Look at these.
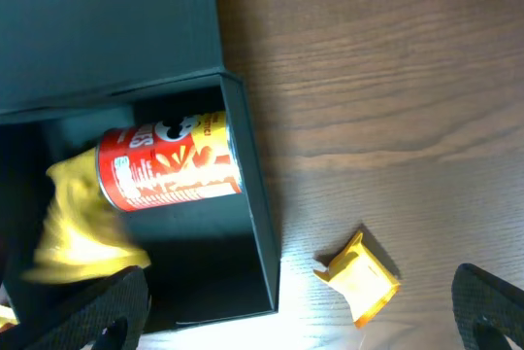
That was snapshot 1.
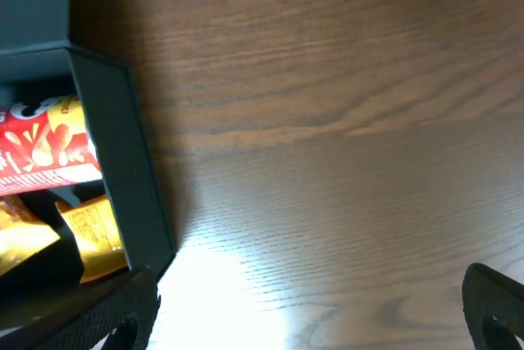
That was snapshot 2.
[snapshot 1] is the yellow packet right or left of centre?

right

